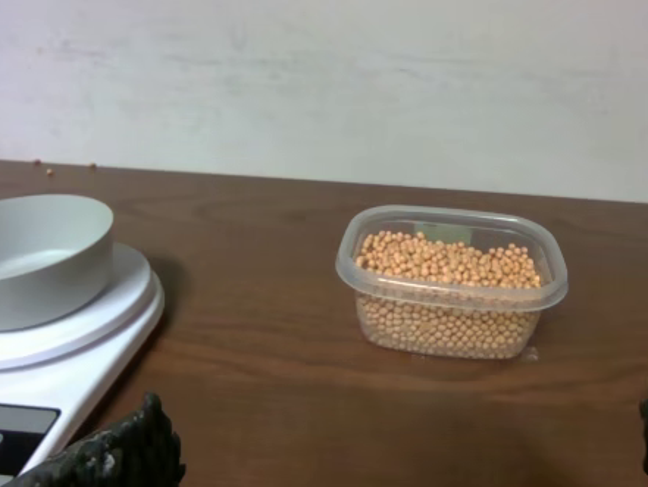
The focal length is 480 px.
Looking down the gripper's axis, the fingertips are behind the white scale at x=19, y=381 by 0.154 m.
From the hand's current position, the white scale is to the left.
